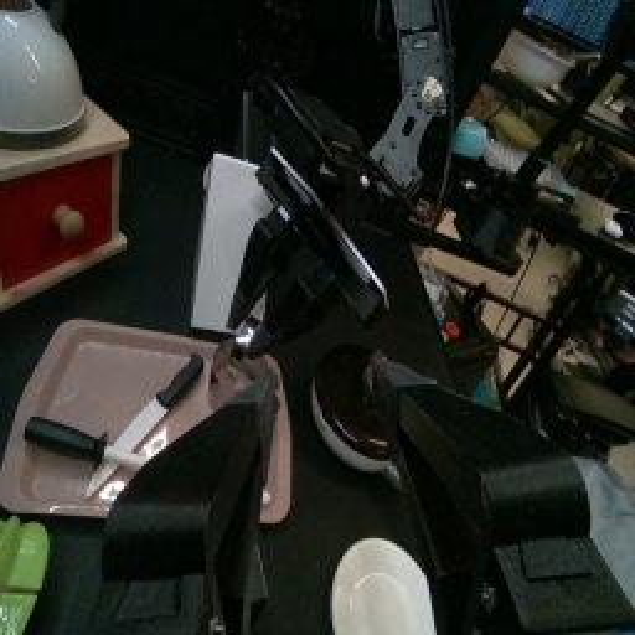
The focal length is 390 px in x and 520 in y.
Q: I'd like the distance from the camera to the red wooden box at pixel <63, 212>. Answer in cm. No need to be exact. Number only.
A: 36
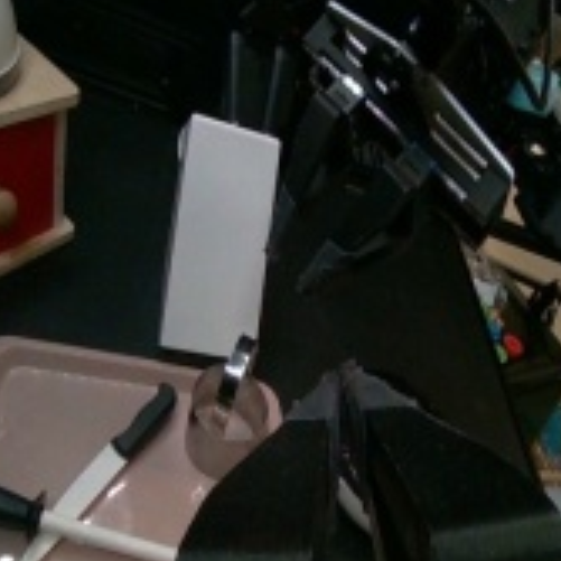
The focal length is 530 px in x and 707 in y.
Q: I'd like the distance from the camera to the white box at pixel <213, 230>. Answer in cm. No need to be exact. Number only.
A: 42
